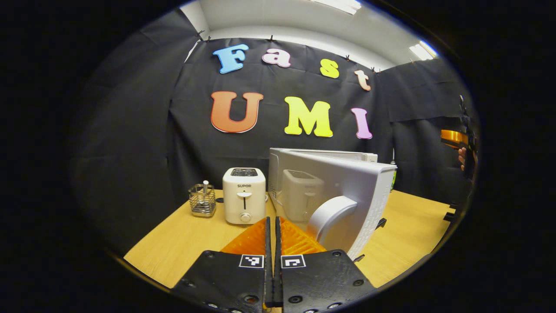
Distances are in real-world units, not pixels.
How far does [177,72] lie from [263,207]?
0.95 meters

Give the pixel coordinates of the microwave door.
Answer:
(343,195)

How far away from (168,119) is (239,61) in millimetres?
632

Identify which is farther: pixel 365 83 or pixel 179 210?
pixel 365 83

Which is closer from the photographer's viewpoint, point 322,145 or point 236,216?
point 236,216

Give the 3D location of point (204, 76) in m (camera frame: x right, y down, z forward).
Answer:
(-0.453, -0.593, 0.641)

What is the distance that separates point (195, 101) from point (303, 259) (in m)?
0.88

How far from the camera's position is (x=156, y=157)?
1.706 ft

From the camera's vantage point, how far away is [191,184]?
689mm

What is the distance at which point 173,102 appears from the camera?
1.909 feet

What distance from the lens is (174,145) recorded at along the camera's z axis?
2.076 feet

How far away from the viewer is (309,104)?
0.84 metres

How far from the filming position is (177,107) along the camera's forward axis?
59.9 cm

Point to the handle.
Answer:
[330,215]

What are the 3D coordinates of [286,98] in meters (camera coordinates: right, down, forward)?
(0.065, -0.439, 0.802)

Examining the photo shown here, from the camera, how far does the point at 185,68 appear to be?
566mm

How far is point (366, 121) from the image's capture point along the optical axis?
89.6 cm

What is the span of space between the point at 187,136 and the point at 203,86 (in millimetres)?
363

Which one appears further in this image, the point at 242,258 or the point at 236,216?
the point at 236,216
